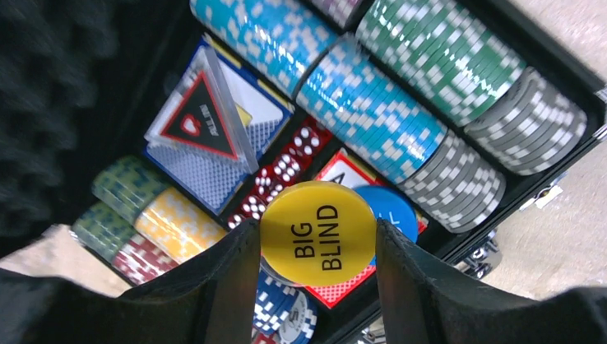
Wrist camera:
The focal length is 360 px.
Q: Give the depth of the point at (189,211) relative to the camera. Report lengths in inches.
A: The camera is 9.3 inches from the point at (189,211).
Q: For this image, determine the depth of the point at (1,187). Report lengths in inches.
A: The depth is 8.2 inches.
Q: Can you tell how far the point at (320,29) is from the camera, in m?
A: Looks like 0.167 metres.
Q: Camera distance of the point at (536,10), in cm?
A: Approximately 16.7 centimetres.
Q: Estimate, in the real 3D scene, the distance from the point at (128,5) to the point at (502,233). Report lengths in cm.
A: That's roughly 24.4 centimetres.
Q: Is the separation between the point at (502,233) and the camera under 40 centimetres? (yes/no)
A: Yes.
